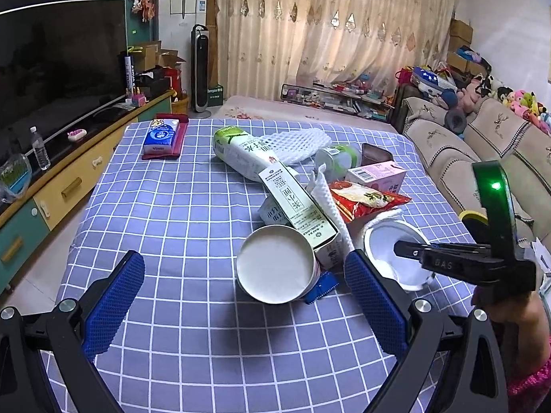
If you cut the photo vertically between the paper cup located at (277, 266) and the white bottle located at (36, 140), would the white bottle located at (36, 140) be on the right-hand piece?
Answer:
No.
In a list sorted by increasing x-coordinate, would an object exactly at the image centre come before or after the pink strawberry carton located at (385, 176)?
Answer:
Before.
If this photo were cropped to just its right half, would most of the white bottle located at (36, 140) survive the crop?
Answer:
No.
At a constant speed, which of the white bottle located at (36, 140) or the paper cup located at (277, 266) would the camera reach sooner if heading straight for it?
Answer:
The paper cup.
